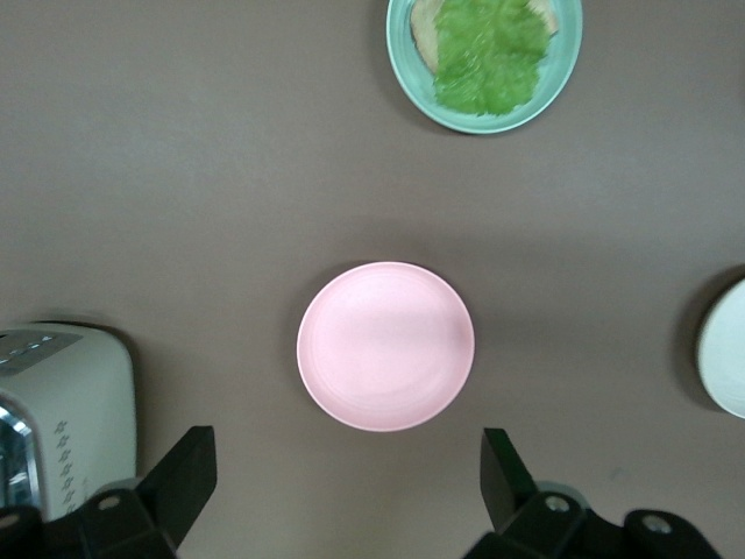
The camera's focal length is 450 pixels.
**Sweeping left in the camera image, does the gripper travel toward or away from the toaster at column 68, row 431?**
Toward

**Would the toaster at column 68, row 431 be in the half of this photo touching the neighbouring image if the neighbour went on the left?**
Yes

